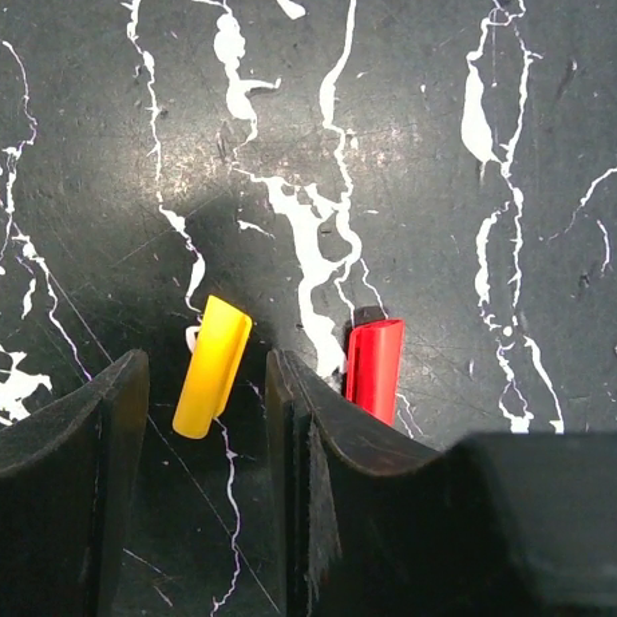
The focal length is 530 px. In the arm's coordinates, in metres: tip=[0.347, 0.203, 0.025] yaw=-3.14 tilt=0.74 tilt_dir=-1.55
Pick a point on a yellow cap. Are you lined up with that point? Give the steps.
Yellow cap: pixel (226, 328)
Spot straight below the gripper: (206, 358)
Offset right in the picture ~ 0.006 m
Offset up in the picture ~ 0.009 m
Picture right, in the arm's axes = (cos(yaw), sin(yaw)) = (cos(-3.14), sin(-3.14)) = (-1.000, -0.002)
Picture up, in the arm's axes = (-sin(yaw), cos(yaw)) = (0.002, -1.000)
Move = offset right * picture right + offset up * picture up = 0.006 * (-1.000, -0.002) + 0.009 * (0.002, -1.000) = (-0.006, -0.009) m
New position = tip + move = (0.347, 0.203) + (-0.006, -0.009) = (0.341, 0.194) m
Distance to move = sqrt((-0.006)**2 + (-0.009)**2) = 0.011 m
Lined up (within 0.02 m)? 0.011 < 0.02, so yes
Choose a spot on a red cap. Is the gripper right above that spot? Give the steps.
Red cap: pixel (375, 341)
Spot straight below the gripper: (206, 358)
Offset right in the picture ~ 0.048 m
Offset up in the picture ~ 0.005 m
Picture right, in the arm's axes = (cos(yaw), sin(yaw)) = (cos(-3.14), sin(-3.14)) = (-1.000, -0.002)
Picture up, in the arm's axes = (-sin(yaw), cos(yaw)) = (0.002, -1.000)
Move = offset right * picture right + offset up * picture up = 0.048 * (-1.000, -0.002) + 0.005 * (0.002, -1.000) = (-0.048, -0.005) m
New position = tip + move = (0.347, 0.203) + (-0.048, -0.005) = (0.299, 0.198) m
Distance to move = sqrt((-0.048)**2 + (-0.005)**2) = 0.048 m
Lined up (within 0.02 m)? 0.048 >= 0.02, so no
